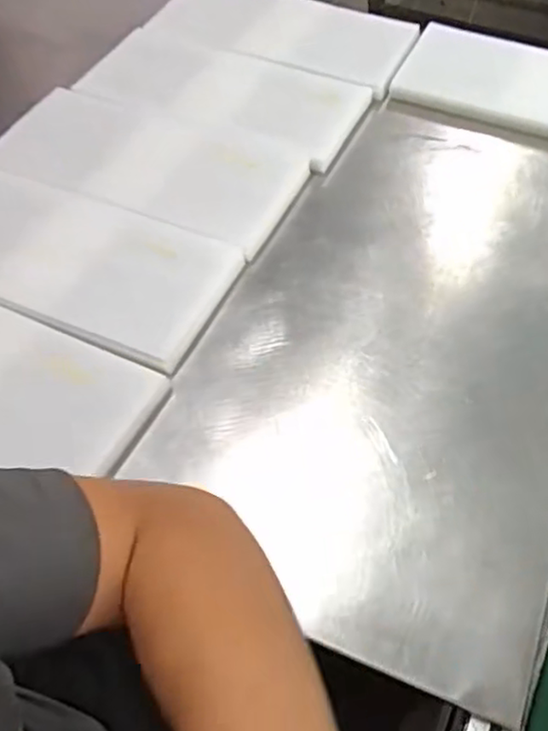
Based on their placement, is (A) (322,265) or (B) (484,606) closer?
(B) (484,606)

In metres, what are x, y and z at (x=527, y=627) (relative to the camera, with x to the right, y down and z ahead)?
(0.206, 0.209, 0.512)

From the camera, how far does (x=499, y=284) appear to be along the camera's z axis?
0.675 metres

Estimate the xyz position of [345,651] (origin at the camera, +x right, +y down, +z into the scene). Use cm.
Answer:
(6.0, 22.2, 52.6)

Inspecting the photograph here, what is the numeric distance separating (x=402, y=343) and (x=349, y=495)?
165mm

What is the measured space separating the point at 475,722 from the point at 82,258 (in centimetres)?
59.3

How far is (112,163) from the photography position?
83.2 cm

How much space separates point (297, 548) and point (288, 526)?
0.021m

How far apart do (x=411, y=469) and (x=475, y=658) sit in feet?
0.533

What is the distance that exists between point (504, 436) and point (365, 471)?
136mm

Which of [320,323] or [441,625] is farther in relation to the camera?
[320,323]

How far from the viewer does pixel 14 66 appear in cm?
113.5

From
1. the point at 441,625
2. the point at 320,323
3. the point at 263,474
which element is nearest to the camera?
the point at 441,625

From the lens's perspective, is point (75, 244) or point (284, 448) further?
point (75, 244)

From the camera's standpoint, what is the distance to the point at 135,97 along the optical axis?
89.8 cm

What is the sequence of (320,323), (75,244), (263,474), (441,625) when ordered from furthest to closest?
(75,244) > (320,323) > (263,474) > (441,625)

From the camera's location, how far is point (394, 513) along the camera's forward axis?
0.584 metres

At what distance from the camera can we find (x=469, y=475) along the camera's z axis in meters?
0.583

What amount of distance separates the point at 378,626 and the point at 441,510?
0.110 metres

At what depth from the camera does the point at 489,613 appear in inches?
20.64

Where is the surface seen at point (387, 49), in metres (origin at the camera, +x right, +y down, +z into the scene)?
(0.163, -0.450, 0.872)

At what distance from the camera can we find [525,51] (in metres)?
0.834

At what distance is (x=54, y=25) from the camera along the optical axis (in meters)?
1.101
